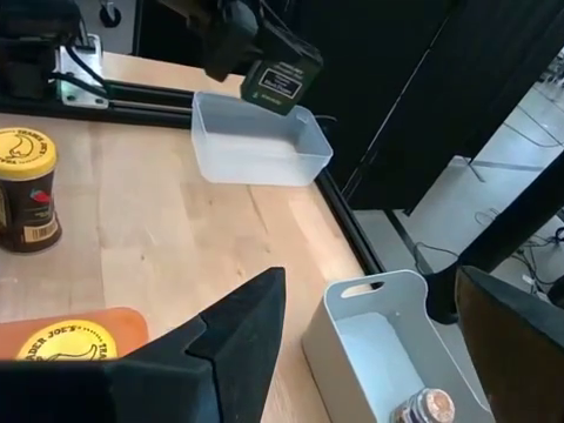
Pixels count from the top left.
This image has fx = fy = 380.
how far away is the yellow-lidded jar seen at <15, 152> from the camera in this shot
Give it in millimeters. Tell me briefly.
Depth: 288 millimeters.
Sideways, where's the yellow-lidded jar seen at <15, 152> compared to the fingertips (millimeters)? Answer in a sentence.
I'd say 253 millimeters left.
